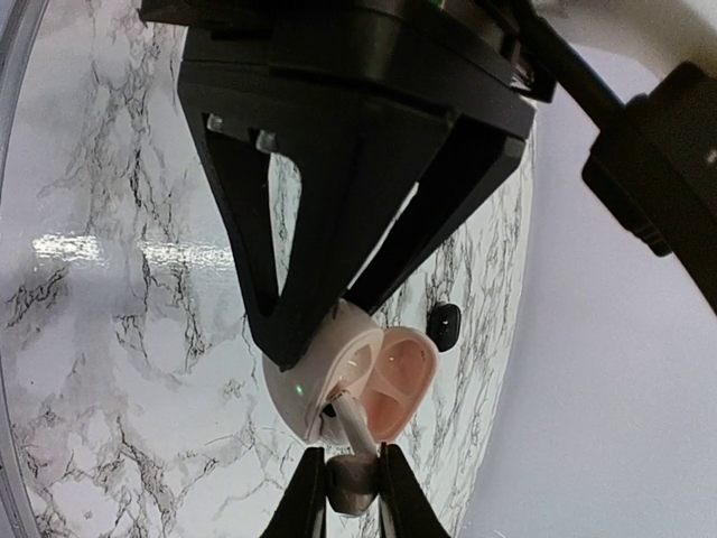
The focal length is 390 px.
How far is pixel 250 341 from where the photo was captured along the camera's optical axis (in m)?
0.25

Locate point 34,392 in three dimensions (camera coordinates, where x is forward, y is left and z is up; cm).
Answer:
(14.8, 16.5, -6.6)

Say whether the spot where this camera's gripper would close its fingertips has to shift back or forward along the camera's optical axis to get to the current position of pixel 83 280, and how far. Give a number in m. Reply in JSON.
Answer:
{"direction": "forward", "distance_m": 0.072}

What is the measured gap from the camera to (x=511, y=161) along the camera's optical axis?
0.292 ft

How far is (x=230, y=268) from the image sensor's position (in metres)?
0.23

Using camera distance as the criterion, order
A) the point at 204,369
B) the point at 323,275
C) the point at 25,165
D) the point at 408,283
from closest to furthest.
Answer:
the point at 323,275 < the point at 25,165 < the point at 204,369 < the point at 408,283

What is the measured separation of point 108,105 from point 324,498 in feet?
0.65

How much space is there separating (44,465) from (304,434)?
174mm

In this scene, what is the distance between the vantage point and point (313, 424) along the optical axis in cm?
10.6

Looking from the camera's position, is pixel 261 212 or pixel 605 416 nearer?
pixel 261 212

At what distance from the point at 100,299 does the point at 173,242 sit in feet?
0.17

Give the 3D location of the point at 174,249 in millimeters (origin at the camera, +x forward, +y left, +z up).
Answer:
(203, 99, 10)

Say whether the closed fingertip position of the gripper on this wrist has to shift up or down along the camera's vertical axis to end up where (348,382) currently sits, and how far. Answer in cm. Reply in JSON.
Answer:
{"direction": "up", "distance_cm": 1.9}

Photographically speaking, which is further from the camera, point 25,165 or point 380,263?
point 25,165

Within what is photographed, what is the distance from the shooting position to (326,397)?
0.10m

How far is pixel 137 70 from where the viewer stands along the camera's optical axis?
0.17 meters

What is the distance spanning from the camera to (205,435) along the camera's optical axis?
0.755ft

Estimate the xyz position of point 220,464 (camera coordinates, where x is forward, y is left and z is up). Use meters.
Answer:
(0.241, 0.092, -0.141)

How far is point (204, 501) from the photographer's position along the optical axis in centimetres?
23.2

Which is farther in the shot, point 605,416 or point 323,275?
point 605,416

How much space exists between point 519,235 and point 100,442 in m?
0.62

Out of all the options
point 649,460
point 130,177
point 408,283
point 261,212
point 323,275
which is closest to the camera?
point 323,275

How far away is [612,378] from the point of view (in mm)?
551

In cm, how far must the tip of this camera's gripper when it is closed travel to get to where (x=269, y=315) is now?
4.5

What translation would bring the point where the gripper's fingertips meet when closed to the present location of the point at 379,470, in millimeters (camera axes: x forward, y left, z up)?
(-8, -6, 2)

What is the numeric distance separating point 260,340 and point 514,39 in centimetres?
9.6

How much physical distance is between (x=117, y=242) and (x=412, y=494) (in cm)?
18.3
